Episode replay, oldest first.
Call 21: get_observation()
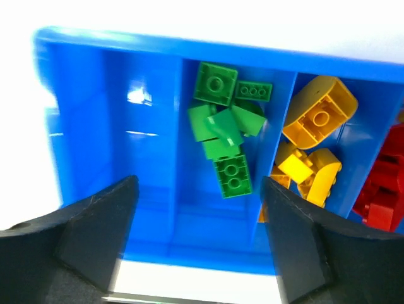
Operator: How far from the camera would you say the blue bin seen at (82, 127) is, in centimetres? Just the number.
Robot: 20.9
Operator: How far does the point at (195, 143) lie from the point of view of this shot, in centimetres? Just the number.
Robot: 26.4
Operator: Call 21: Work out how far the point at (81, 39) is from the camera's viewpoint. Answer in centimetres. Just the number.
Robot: 14.6
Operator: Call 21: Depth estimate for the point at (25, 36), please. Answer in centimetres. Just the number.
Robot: 22.4
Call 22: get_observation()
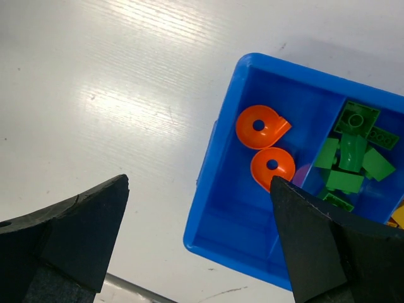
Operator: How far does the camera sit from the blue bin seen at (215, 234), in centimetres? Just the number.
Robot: 27.2
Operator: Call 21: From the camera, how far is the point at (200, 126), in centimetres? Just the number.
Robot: 22.1
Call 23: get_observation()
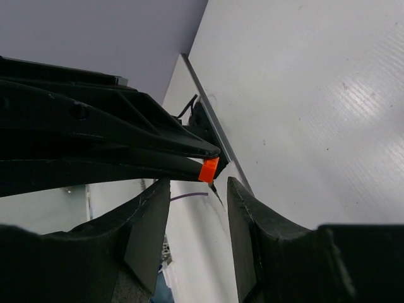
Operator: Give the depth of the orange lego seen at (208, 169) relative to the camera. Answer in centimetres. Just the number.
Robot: 14.5
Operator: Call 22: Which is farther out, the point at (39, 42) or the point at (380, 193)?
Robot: point at (39, 42)
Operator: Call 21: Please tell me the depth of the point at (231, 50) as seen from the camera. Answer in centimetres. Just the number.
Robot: 14.7
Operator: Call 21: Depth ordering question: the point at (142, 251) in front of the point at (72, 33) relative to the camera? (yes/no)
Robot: No.
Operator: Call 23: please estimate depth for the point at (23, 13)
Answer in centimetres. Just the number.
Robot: 54.1
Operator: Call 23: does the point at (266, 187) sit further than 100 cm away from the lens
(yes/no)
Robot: No.
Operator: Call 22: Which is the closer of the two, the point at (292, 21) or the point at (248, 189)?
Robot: point at (292, 21)
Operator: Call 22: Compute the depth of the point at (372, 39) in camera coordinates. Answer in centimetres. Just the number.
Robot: 23.6
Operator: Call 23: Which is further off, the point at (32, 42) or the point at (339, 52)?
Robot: point at (32, 42)
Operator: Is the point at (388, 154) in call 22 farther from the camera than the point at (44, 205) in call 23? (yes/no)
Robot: No.
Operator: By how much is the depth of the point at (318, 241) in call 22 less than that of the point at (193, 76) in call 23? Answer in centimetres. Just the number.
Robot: 58.2
